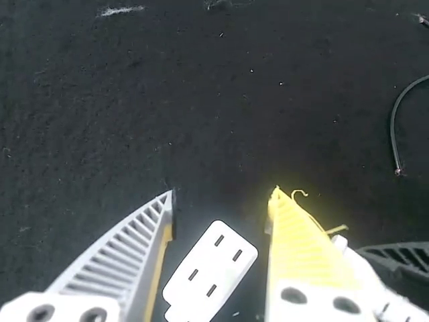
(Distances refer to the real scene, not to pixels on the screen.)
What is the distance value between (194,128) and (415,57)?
0.18 metres

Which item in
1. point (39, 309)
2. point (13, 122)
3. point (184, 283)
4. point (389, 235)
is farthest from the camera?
point (13, 122)

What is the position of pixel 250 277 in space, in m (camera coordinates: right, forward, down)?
(0.025, 0.173, 0.068)

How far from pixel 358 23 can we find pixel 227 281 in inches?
9.01

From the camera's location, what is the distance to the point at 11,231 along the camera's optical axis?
0.593 ft

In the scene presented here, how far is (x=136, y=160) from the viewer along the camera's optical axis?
200 millimetres

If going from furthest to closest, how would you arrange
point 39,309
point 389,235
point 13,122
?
1. point 13,122
2. point 389,235
3. point 39,309

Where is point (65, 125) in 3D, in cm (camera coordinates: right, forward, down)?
(-9.6, 21.0, -2.1)

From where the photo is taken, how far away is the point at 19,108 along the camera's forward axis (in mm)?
216

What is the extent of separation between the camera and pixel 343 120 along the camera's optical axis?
215mm

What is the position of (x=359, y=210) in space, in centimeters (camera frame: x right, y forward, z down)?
(9.5, 18.9, 3.3)

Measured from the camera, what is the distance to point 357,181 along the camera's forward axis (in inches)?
7.76

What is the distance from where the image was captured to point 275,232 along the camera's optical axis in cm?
9.8

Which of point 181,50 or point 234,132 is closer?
point 234,132

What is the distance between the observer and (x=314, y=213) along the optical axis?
188 millimetres

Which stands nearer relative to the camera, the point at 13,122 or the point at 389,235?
the point at 389,235

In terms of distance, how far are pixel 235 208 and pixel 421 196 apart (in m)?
0.12

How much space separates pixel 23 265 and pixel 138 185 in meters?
0.08

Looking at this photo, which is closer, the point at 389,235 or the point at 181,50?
the point at 389,235

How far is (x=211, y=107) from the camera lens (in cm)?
21.7

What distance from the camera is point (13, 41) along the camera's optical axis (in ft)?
0.80

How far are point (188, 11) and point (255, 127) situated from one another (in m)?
0.12
